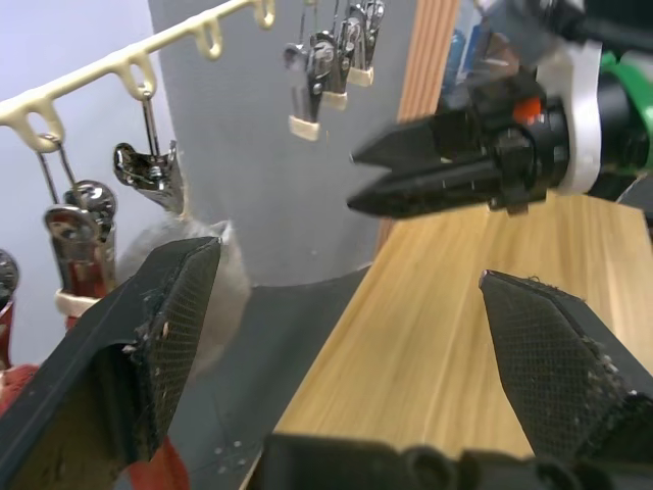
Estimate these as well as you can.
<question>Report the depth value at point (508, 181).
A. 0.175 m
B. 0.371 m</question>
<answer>A</answer>
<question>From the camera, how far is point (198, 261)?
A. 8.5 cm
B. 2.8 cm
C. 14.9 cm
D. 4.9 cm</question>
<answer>A</answer>
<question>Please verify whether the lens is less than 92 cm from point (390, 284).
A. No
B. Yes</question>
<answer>B</answer>
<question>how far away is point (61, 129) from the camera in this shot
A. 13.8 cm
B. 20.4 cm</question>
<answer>A</answer>
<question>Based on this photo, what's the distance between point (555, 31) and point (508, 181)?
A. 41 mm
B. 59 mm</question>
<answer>B</answer>
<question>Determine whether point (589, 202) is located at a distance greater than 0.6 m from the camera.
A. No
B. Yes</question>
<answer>A</answer>
